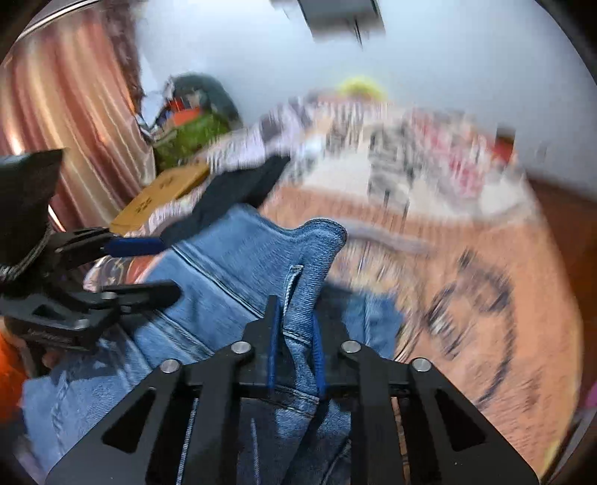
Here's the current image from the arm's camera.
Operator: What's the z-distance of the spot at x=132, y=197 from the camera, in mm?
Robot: Along the camera's viewing axis, the spot at x=132, y=197 is 1392 mm out.
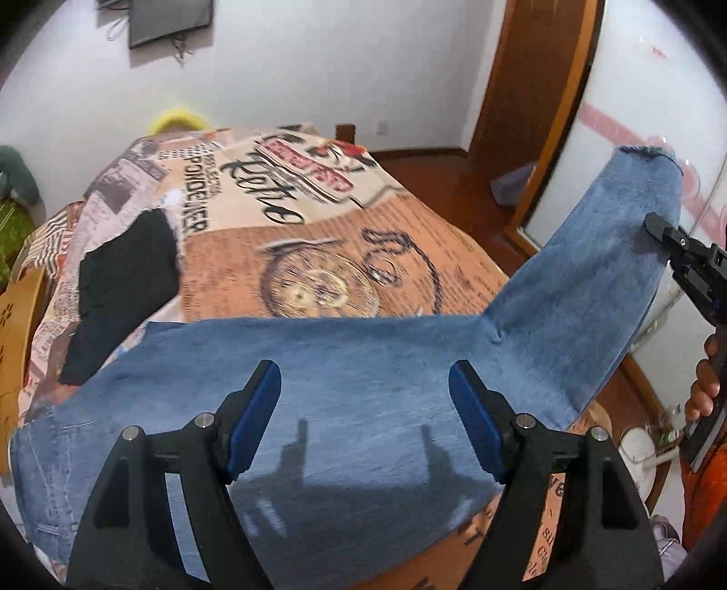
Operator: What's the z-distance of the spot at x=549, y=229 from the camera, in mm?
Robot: Along the camera's viewing axis, the spot at x=549, y=229 is 1173 mm out.
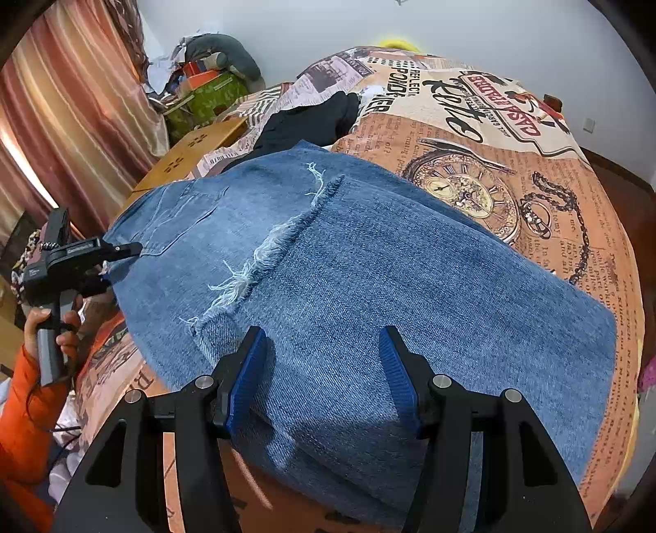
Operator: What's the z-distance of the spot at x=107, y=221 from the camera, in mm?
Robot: Along the camera's viewing axis, the spot at x=107, y=221 is 1144 mm out.
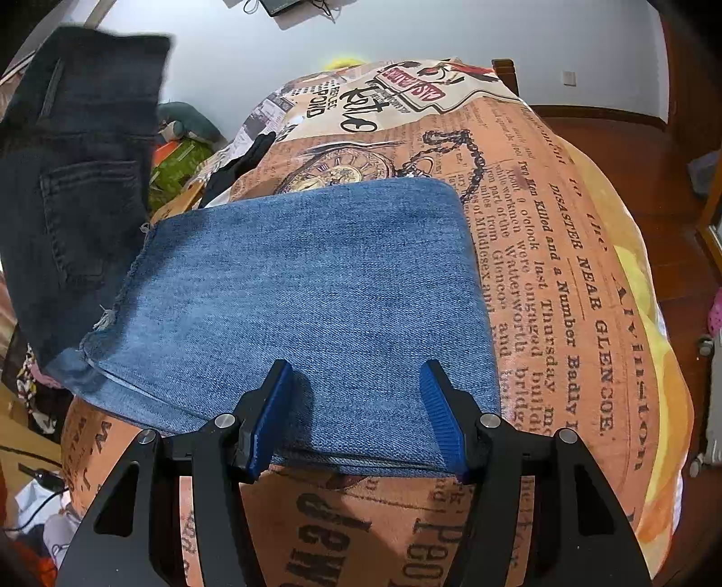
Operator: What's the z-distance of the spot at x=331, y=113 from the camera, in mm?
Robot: Along the camera's viewing axis, the spot at x=331, y=113 is 408 mm out.
